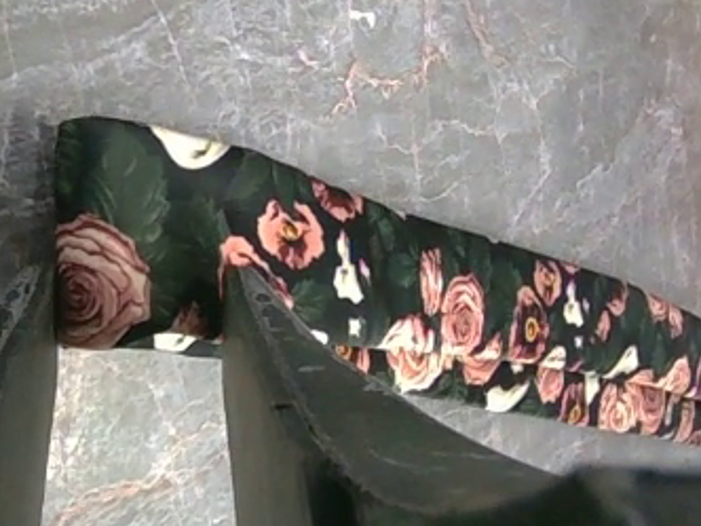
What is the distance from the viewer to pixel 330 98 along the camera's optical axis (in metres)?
0.20

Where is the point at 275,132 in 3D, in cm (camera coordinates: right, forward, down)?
(-1.6, 19.0, -2.7)

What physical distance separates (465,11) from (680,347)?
0.563 feet

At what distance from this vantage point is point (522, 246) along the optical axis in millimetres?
288

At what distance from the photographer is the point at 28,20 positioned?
13.7 cm

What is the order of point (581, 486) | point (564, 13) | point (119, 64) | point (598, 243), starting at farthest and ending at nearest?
point (598, 243) > point (564, 13) > point (119, 64) > point (581, 486)

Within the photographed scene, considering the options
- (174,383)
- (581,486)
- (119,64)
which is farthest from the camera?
(174,383)

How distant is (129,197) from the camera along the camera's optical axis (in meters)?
0.14

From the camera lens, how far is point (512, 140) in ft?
0.90

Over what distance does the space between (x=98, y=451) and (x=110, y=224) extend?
4.5 centimetres

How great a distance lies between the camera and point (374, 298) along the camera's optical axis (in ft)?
0.63

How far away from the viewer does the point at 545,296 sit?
0.27 metres

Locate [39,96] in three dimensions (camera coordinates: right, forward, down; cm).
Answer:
(-5.0, 14.0, -2.7)

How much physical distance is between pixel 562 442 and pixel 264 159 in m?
0.19

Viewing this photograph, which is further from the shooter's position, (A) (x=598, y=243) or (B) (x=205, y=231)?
(A) (x=598, y=243)

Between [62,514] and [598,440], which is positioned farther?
[598,440]

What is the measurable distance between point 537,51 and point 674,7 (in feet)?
0.37

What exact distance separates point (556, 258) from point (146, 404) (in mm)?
146

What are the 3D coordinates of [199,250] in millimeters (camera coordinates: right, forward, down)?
(-26, 153, -2)

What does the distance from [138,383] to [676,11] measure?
283 mm

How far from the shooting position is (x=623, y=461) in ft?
1.22

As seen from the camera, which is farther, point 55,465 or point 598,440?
point 598,440

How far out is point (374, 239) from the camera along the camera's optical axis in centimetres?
19.4
